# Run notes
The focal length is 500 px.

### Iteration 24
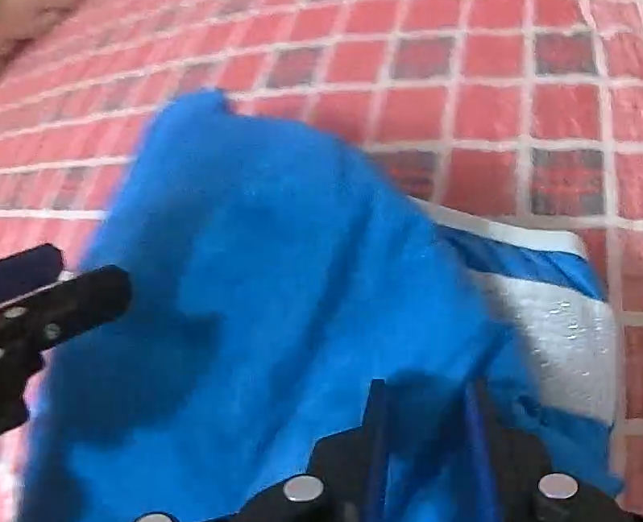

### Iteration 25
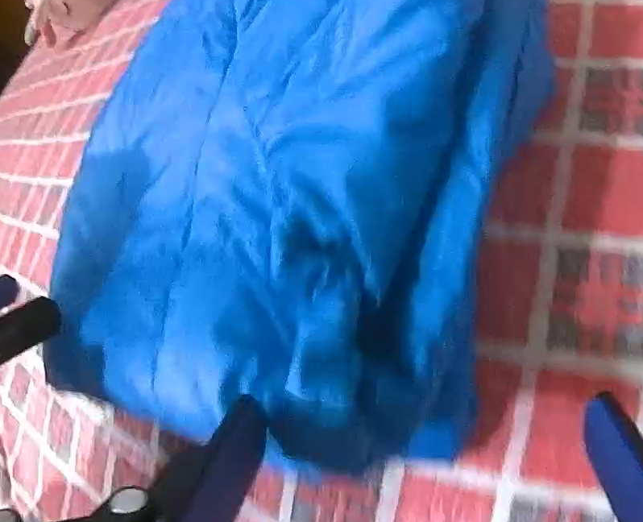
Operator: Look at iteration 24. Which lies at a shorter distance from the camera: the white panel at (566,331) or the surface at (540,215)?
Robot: the white panel at (566,331)
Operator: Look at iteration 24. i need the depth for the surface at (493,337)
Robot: ~12.6cm
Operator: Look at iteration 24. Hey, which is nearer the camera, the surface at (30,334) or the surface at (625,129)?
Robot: the surface at (30,334)
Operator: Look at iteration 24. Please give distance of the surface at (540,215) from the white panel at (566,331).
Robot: ~10.8cm
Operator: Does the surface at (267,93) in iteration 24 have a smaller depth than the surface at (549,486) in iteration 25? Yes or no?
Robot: no
